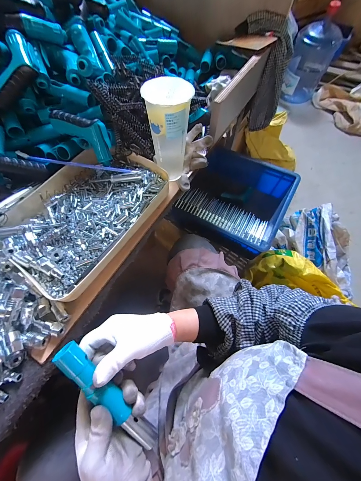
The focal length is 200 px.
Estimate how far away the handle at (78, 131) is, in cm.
42.1
